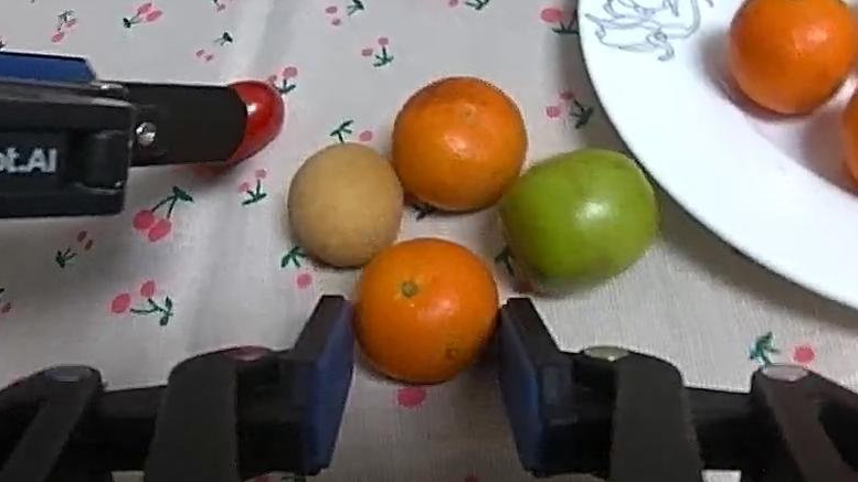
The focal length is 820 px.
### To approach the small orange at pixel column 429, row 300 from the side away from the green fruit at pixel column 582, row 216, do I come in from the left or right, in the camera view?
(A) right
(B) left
(B) left

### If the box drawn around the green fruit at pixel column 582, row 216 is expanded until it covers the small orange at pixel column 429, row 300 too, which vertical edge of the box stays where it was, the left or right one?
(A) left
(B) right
(B) right

